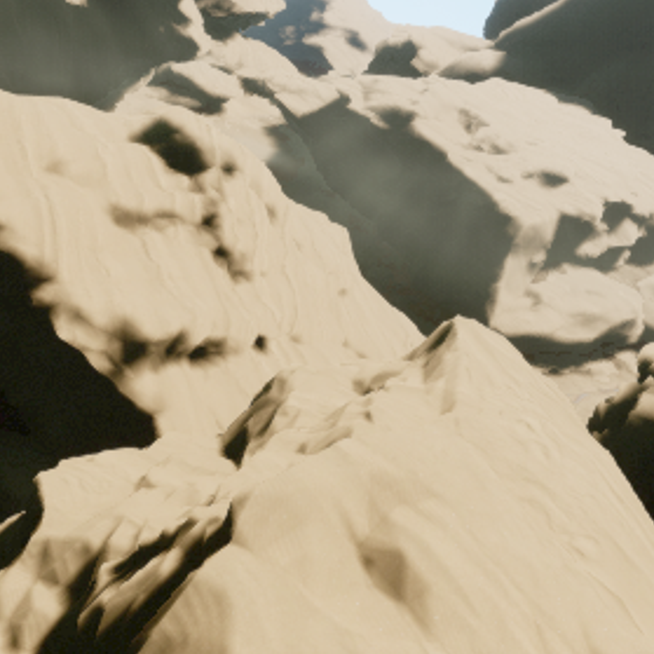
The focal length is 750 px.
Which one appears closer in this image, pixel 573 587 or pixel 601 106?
pixel 573 587

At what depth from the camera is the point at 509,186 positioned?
53.5m

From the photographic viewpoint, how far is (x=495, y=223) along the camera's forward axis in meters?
51.4

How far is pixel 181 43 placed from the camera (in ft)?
191

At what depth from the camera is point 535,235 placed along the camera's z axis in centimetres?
5141

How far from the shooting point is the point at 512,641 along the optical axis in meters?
9.07

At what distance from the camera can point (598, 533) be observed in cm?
1267

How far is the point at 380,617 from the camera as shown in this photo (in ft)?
29.7

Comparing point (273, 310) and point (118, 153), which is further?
point (273, 310)

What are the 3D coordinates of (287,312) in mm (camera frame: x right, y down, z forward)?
(-1581, -731, 29278)

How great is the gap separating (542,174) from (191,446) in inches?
1758

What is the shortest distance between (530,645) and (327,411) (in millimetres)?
7777

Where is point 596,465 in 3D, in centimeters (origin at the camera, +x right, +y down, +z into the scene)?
(501, 246, 1446)

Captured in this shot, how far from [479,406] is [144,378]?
11922 mm

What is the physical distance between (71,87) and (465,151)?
102ft

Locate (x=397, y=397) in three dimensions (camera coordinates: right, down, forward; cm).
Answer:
(137, 128, 1511)

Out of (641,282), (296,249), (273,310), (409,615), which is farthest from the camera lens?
(641,282)

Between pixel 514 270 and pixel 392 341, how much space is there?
55.9ft

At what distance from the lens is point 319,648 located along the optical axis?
865 cm

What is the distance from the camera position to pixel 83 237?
76.7 feet

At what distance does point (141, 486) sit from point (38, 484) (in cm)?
199

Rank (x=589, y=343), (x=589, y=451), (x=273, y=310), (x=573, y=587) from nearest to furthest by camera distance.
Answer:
(x=573, y=587), (x=589, y=451), (x=273, y=310), (x=589, y=343)

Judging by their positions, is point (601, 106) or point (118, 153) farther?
point (601, 106)
